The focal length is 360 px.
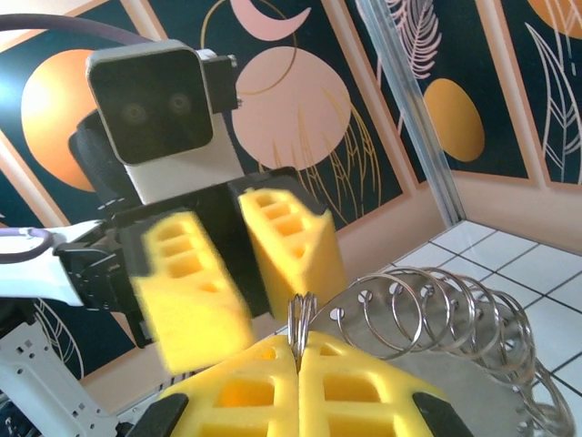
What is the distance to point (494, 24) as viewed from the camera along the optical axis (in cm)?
51.9

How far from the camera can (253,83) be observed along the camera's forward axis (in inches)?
28.74

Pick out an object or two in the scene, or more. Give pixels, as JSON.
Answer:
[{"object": "small wire ring", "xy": [301, 314]}]

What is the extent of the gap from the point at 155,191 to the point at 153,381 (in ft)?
2.588

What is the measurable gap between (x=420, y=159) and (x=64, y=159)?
2.460ft

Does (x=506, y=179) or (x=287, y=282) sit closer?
(x=287, y=282)

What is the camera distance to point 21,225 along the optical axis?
68.7cm

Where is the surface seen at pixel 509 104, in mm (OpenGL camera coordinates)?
(349, 188, -567)

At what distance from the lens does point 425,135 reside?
800mm

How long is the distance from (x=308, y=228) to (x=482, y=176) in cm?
71.5

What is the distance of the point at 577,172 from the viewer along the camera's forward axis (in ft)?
1.701

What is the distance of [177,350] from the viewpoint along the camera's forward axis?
107 millimetres

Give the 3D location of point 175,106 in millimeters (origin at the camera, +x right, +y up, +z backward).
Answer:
(-49, 49, -153)

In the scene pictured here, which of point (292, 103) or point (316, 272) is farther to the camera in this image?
point (292, 103)

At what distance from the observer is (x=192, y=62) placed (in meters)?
0.147

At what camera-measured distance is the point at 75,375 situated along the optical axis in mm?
772

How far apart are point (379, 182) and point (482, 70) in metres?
0.311

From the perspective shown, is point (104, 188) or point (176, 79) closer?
point (176, 79)
